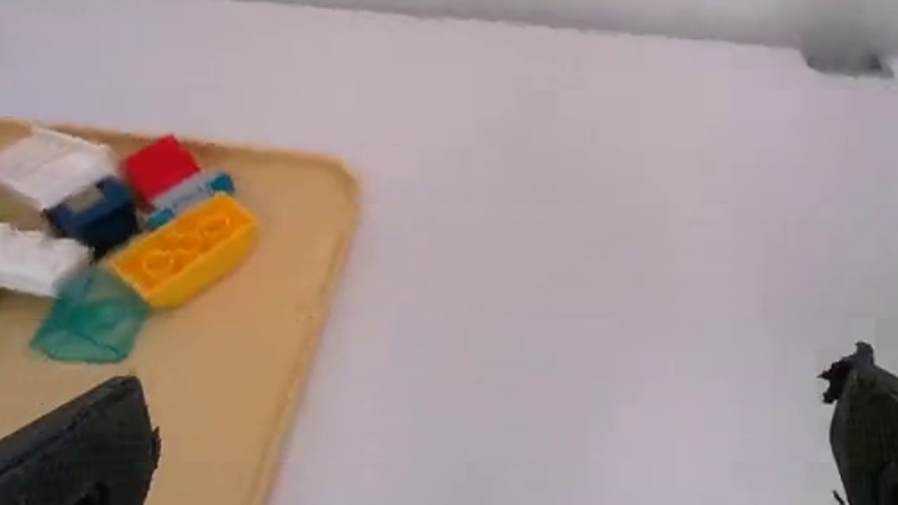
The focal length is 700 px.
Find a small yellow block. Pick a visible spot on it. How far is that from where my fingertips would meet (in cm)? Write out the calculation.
Where the fingertips would meet: at (492, 407), depth ≈ 9.5 cm
Small yellow block: at (180, 258), depth ≈ 34.4 cm
Ahead = object depth - fingertip depth = 34.4 - 9.5 = 24.9 cm
Right of the fingertips ≈ -15.3 cm
Down from the fingertips ≈ 1.7 cm
Total distance = √(ahead² + right² + down²) = √(24.9² + (-15.3)² + 1.7²) = 29.3 cm
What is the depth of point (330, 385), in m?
0.321
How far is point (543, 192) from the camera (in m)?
0.419
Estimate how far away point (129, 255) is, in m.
0.338
